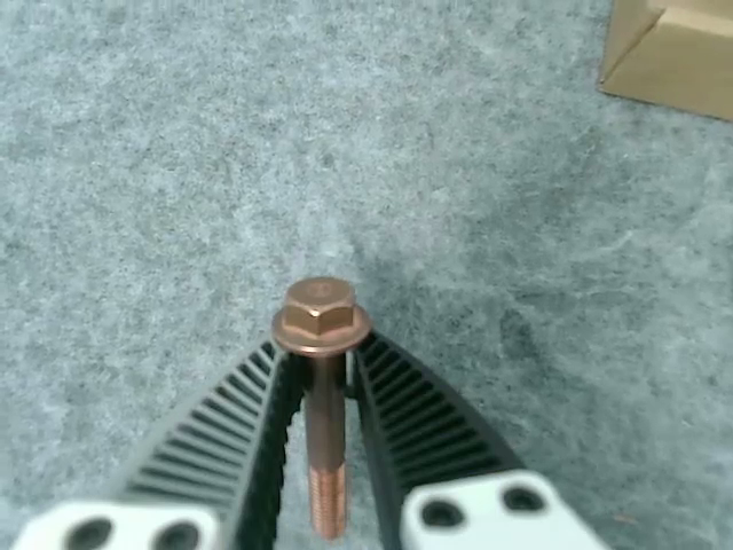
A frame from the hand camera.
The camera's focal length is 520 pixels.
How far is point (714, 282) from where the picture was taken? Tell me briefly.
Answer: The distance from the camera to point (714, 282) is 15.9 cm.
So how far away from us is point (359, 328) in this picture? Tell me briefly.
Answer: The estimated depth of point (359, 328) from the camera is 11.3 cm.
Camera-to-point (315, 389) range? Tell me briefly.
Answer: The depth of point (315, 389) is 11.8 cm.
